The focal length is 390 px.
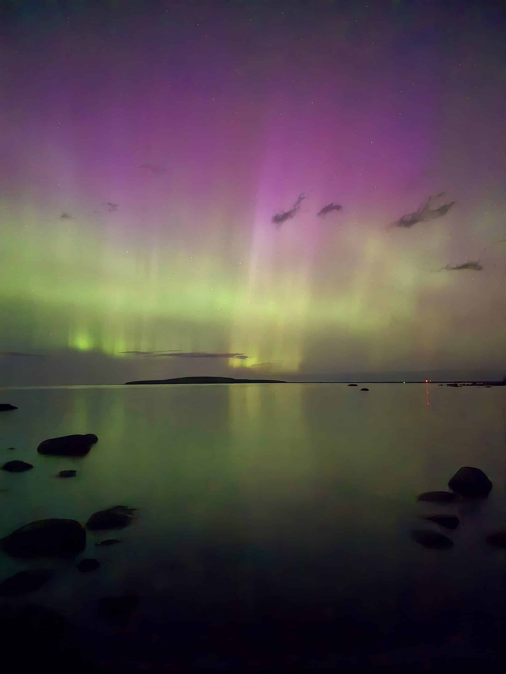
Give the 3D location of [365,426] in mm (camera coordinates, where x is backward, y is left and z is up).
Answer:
(-40875, -11926, -9449)

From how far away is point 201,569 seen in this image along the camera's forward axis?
9.77m

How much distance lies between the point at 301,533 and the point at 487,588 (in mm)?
5301

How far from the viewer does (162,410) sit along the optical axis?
62438mm

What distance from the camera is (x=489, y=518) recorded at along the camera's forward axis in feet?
43.2

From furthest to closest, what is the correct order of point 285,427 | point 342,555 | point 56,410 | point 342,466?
point 56,410 → point 285,427 → point 342,466 → point 342,555

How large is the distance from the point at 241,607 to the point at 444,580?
4990 millimetres

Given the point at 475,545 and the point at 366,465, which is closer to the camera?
the point at 475,545

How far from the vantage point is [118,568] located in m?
9.66

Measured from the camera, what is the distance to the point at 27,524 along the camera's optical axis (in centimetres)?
1113

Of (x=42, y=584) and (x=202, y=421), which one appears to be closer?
(x=42, y=584)

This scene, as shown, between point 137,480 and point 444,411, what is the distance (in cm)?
5377

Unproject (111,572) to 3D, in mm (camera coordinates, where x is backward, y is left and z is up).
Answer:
(-9500, 3470, -5780)

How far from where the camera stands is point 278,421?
46688 millimetres

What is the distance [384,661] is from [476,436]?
3211 centimetres

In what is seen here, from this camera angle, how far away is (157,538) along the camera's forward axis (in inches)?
468

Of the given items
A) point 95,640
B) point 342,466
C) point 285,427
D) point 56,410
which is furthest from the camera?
point 56,410

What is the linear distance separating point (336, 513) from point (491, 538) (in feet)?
16.5

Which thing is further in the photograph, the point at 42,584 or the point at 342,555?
the point at 342,555

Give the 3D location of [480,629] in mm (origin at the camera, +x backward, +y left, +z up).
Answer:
(-7391, -4345, -5598)

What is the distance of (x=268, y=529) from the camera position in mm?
12750

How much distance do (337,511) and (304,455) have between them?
1090 centimetres

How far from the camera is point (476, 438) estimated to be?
106 feet
